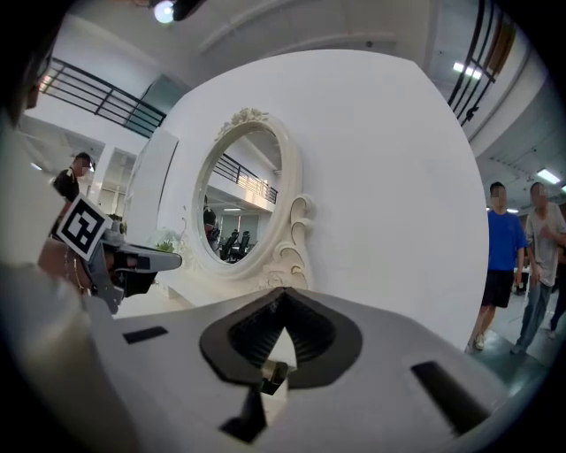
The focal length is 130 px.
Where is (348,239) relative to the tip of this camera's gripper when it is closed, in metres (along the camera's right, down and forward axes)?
(0.176, -0.009, 0.225)

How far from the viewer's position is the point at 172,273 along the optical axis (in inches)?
18.80

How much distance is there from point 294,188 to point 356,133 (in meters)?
0.276

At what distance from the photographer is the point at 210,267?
17.18 inches

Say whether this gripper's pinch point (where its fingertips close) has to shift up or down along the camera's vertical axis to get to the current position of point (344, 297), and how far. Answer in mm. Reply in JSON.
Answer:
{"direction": "down", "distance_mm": 148}

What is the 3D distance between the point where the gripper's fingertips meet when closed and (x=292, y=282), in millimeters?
238

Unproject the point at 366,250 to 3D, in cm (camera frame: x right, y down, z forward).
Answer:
(20.7, 7.1, 30.4)

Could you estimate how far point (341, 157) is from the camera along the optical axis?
1.153 ft

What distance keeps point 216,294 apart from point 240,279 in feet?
0.406

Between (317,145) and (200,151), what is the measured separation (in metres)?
0.722

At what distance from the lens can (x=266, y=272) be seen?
35.1 cm

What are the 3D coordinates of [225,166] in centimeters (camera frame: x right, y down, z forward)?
(-27.0, -25.7, 55.4)

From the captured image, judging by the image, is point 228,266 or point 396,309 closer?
point 396,309

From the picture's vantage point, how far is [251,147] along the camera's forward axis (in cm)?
49.8

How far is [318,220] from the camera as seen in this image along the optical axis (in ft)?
1.219

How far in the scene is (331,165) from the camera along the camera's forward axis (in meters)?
0.360

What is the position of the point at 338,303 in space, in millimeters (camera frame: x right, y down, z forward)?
(35, 53, 76)

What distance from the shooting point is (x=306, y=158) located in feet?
1.295

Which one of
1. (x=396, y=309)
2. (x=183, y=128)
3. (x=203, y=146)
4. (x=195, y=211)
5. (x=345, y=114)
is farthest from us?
(x=183, y=128)

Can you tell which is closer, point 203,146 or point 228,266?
point 228,266

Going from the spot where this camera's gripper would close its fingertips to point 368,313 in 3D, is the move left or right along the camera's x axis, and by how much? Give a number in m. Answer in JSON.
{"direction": "right", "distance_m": 0.055}

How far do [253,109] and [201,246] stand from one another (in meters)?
0.611

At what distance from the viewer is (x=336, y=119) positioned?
1.216ft

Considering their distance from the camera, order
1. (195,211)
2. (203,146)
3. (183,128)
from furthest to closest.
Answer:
1. (183,128)
2. (203,146)
3. (195,211)

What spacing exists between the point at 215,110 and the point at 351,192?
1.085 meters

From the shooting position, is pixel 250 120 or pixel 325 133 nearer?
pixel 325 133

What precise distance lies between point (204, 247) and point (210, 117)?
925mm
